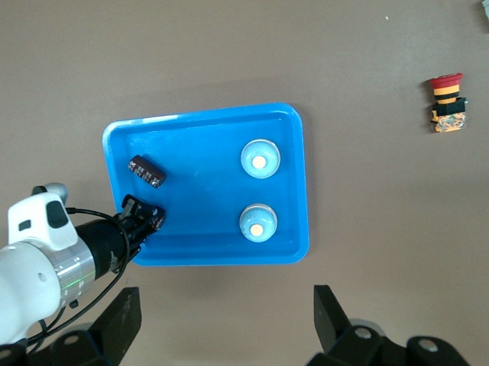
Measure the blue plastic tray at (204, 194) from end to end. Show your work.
Real span ≈ 32.6 cm
Edges: (114, 200), (305, 180)
Span in pixels = √((305 − 114)² + (200 − 180)²) = 192 px
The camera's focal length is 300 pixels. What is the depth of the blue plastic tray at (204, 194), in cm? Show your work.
Distance from the camera = focal length × real span / span in pixels = 300 × 32.6 / 192 = 50.9 cm
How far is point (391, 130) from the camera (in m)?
0.451
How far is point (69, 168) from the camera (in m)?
0.550
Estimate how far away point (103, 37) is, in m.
0.483
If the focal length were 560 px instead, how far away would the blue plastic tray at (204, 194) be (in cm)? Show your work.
Distance from the camera = focal length × real span / span in pixels = 560 × 32.6 / 192 = 95.1 cm
